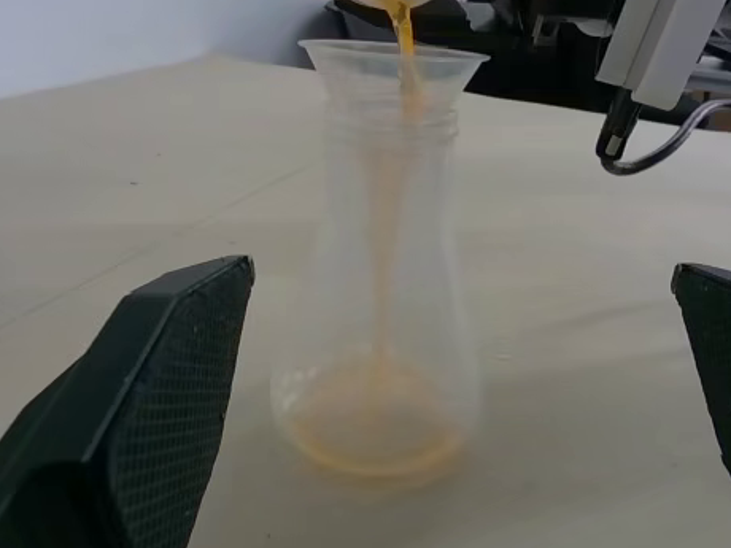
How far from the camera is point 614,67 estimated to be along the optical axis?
188 mm

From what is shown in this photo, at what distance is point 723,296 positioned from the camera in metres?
0.083

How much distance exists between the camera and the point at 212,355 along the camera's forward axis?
0.085 m

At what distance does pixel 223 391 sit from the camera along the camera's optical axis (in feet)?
0.298

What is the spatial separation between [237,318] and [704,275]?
0.232 feet

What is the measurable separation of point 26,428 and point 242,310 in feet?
0.140

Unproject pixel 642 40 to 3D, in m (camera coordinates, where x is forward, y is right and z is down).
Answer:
(0.179, 0.084, -0.071)

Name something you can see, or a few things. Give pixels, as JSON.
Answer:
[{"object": "small clear plastic funnel", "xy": [394, 59]}, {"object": "bright yellow-orange liquid", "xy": [388, 192]}]

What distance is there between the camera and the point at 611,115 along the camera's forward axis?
21.9 centimetres

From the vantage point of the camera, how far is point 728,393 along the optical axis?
0.267ft

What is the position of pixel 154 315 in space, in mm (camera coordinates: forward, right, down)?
(74, -24, 5)

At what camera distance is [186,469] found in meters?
0.077

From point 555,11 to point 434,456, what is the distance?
6.29 inches

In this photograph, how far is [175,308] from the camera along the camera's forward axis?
7.6 cm
